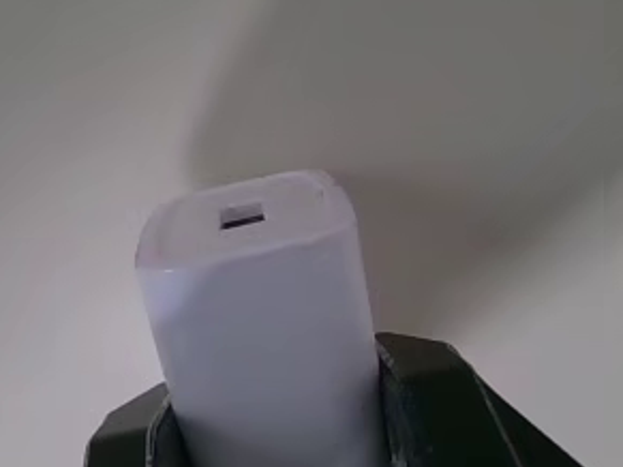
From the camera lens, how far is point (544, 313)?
0.370 ft

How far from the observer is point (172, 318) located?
3.10 inches

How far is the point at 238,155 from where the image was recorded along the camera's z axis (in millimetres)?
109

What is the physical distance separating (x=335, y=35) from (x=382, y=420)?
0.156ft

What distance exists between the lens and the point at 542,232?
110mm

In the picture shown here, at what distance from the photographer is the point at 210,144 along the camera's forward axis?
0.357 ft

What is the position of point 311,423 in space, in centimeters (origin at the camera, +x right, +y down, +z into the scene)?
(0.0, 1.8, 8.1)

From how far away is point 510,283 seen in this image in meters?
0.112

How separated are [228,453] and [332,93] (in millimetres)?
48

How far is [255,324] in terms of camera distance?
0.260 feet

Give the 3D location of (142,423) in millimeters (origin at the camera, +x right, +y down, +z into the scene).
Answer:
(-16, 18, 78)

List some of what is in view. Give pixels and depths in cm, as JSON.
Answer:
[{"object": "charger", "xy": [268, 365], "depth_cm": 8.0}]

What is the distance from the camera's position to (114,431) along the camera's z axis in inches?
3.03
